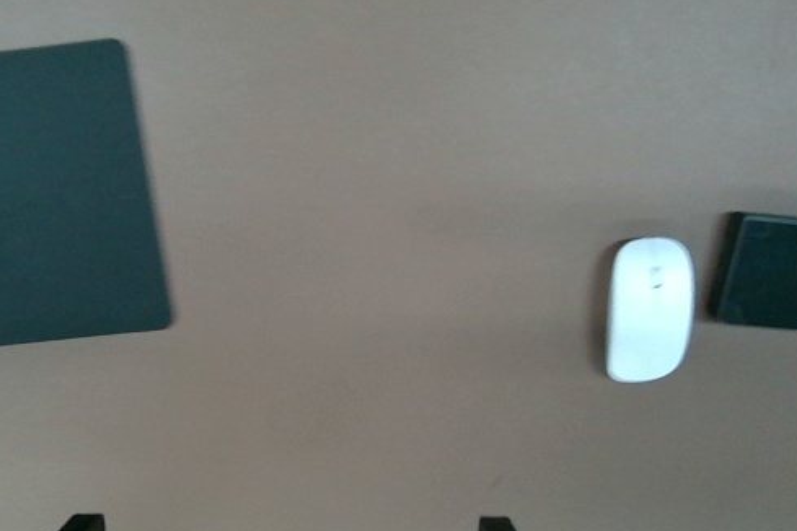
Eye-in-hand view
Query: When passing the mouse over to the phone, does the object travel rightward in the photo?
A. no
B. yes
Result: B.
Query: Which way do you tap the phone, right or left in this view, to close the gap between it and the mouse?
A. left
B. right
Result: A.
